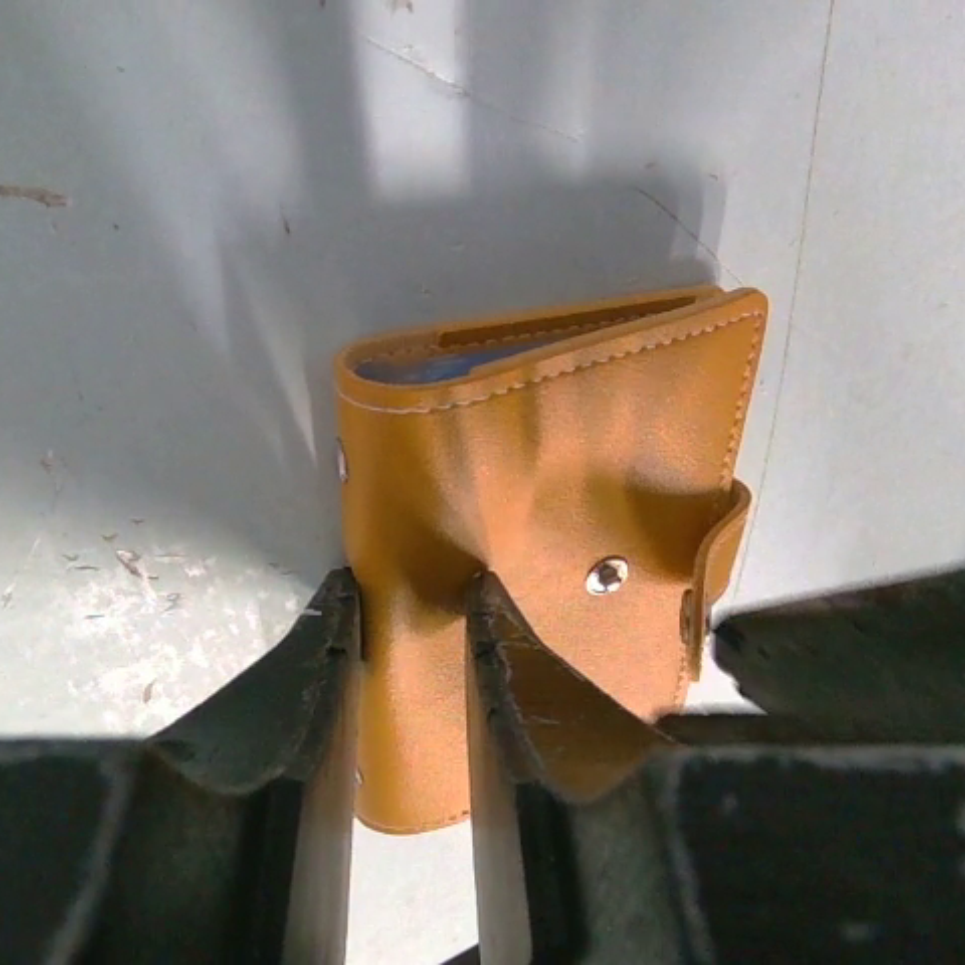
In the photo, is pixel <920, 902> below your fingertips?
yes
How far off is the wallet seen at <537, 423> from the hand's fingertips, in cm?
3.9 cm
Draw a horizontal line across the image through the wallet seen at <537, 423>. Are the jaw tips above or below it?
below
